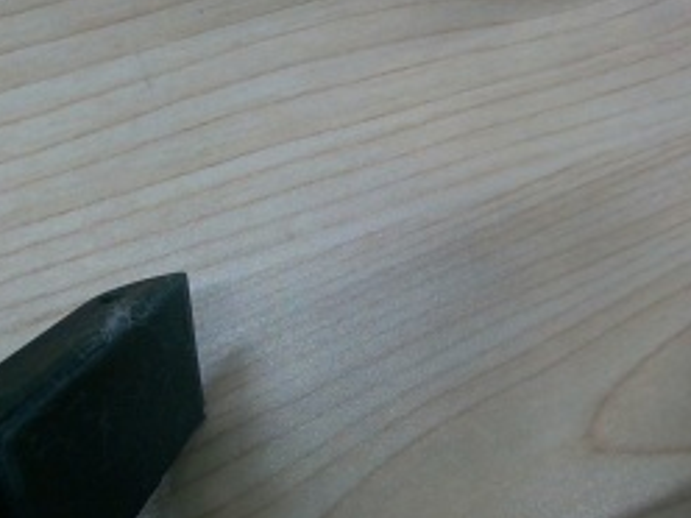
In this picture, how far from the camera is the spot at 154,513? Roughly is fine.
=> Approximately 96mm.
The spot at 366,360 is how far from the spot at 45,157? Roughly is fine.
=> Approximately 77mm.
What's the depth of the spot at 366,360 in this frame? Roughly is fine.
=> Approximately 101mm.
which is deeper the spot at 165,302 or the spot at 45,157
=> The spot at 45,157.
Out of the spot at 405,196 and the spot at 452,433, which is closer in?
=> The spot at 452,433.
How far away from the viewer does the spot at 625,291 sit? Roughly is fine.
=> Approximately 100mm.
